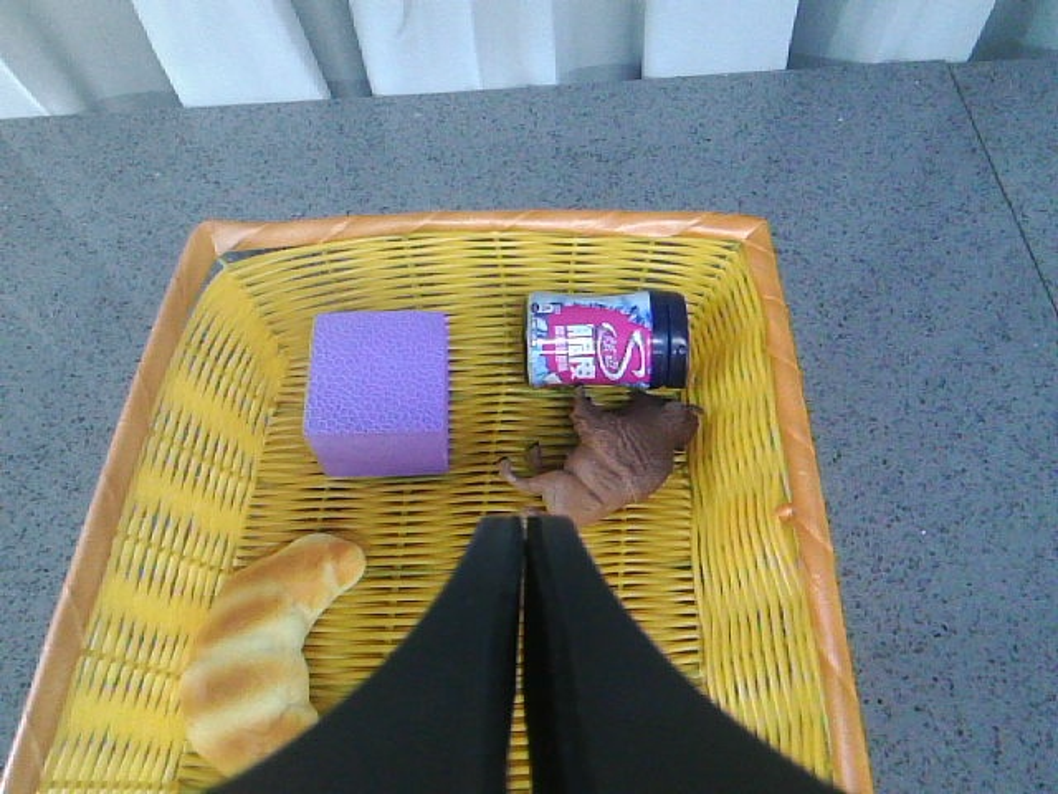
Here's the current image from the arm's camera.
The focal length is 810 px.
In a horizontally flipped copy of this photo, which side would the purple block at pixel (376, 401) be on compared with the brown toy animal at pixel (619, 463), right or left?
right

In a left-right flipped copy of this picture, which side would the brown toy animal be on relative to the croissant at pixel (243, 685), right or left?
left

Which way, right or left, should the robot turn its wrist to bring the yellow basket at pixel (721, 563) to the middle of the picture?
right

